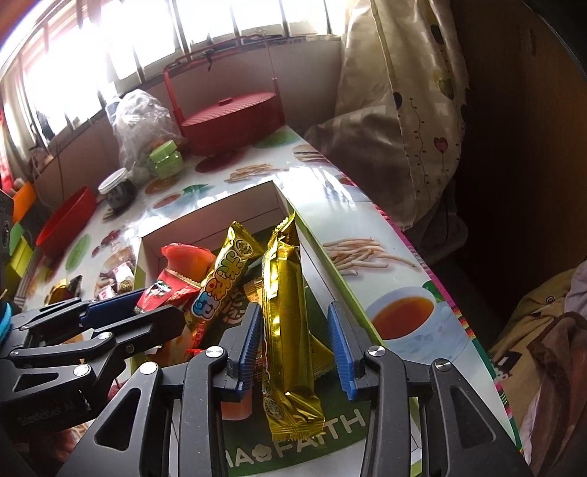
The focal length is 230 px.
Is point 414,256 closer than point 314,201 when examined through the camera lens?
Yes

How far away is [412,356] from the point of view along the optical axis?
0.386 feet

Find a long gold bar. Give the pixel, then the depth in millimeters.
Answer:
(290,315), 107 millimeters

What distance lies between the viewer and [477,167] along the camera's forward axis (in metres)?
0.465

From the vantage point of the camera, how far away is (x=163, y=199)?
1.028ft

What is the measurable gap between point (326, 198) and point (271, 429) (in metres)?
0.210

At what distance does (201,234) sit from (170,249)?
5.8cm

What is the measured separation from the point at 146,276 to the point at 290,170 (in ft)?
0.710

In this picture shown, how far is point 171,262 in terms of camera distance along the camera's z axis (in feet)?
0.529

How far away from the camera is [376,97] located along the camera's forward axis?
500 millimetres

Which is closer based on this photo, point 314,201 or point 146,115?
point 314,201

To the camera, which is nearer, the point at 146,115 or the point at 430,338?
the point at 430,338

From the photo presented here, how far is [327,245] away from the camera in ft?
0.623

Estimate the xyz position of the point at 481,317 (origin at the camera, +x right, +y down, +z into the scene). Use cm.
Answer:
(67.7, 24.1, 56.9)

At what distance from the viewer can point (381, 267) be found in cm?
16.5

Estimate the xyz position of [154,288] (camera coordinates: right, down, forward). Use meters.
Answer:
(-0.097, 0.027, 0.135)

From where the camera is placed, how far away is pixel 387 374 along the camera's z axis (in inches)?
2.48

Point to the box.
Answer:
[206, 217]

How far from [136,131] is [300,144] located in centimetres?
34.7
